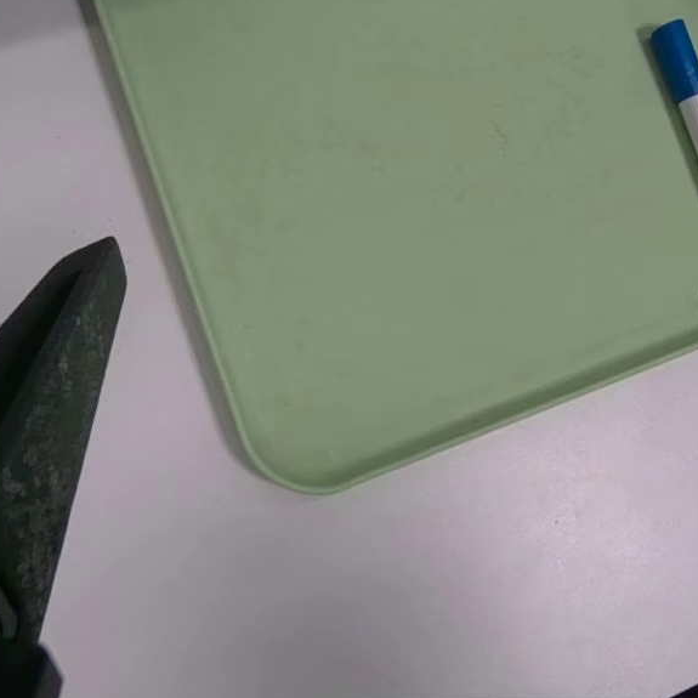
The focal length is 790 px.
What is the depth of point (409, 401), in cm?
34.2
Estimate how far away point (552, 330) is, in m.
0.36
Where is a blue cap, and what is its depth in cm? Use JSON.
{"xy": [673, 40], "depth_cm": 37.5}
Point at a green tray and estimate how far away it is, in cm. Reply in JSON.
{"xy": [376, 10], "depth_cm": 36.5}
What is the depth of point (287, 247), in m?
0.34
